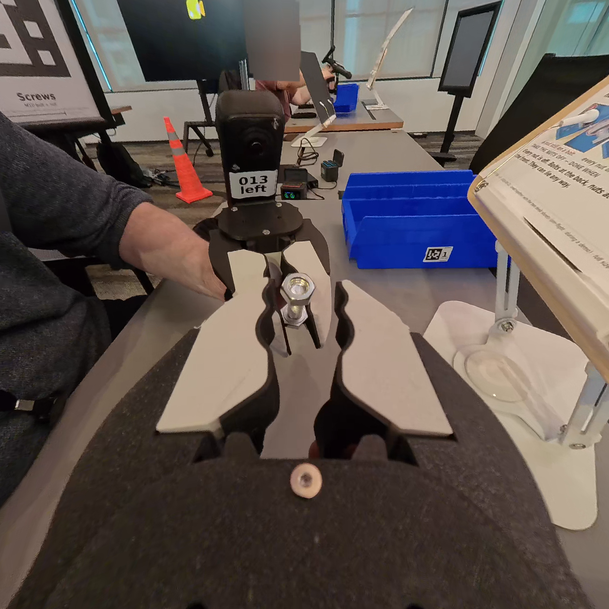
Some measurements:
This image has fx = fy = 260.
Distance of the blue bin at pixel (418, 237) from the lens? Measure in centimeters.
40.2 cm.

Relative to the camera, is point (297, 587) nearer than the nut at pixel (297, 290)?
yes

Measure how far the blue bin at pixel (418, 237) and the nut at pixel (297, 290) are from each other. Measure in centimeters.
They're about 33.4 cm apart.

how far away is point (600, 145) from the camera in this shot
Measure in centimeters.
Somewhere near 19.6 cm.

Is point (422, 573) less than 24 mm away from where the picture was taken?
no

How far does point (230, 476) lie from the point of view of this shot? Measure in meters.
About 0.049 m from the camera.

